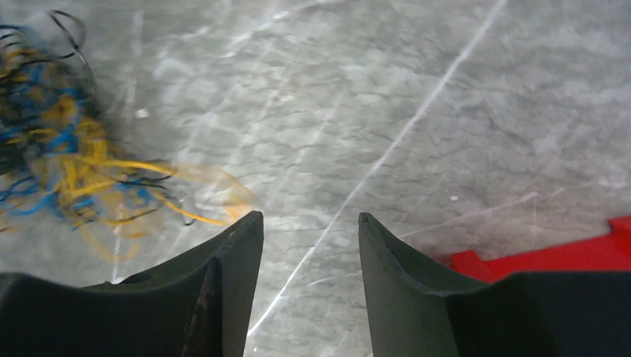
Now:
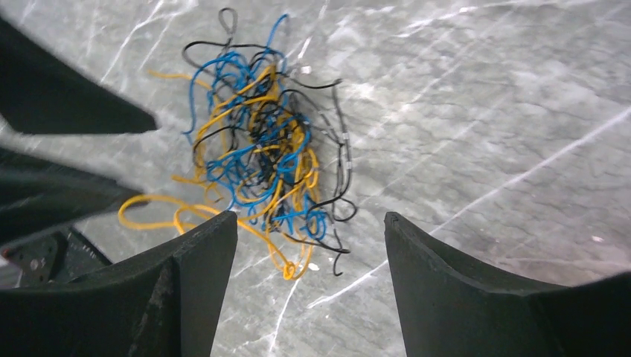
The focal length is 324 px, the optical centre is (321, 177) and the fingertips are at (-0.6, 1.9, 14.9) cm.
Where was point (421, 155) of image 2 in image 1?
[286, 168]
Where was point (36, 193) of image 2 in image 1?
out of view
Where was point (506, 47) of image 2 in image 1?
[327, 45]
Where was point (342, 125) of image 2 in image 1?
[201, 160]
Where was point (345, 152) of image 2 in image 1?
[214, 187]
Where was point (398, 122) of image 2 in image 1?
[254, 143]
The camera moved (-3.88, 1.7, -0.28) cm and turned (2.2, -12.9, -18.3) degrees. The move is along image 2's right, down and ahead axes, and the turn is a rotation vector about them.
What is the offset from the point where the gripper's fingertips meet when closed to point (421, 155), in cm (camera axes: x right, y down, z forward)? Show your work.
Same point in image 1: (286, 168)
Lens distortion: small
Corrected for the turn = (286, 168) rotated by (-2.2, 12.9, 18.3) degrees = (361, 181)
Disparity in x = 361 - 421 = -60 px
Pixels from centre = 361 - 321 = 40 px
Depth = (focal length · move right - pixels from centre · move ahead) / disparity = (324 · (-3.88) - 40 · (-0.28)) / (-60) = (-1257.12 - (-11.2)) / (-60) = -1245.92 / (-60) = 20.8 cm
Right of the camera = (x - centre x) · depth / focal length = (421 - 321) · 20.8 / 324 = 6.4 cm
Down from the camera = (y - centre y) · depth / focal length = (155 - 177) · 20.8 / 324 = -1.4 cm
Offset = (right, down, depth) - fingertips = (6.4, -1.4, 20.8) - (-0.6, 1.9, 14.9) = (7.0, -3.3, 5.9) cm
Between the fingers? no
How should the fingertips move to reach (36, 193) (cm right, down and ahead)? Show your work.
Same point in image 1: out of view, so can't triangulate
Depth by eye ≈ 13.5 cm
Right of the camera ≈ -12.1 cm
Down from the camera ≈ 0.7 cm
Offset = (right, down, depth) - fingertips = (-12.1, 0.7, 13.5) - (-0.6, 1.9, 14.9) = (-11.5, -1.2, -1.4) cm
Between the fingers? no
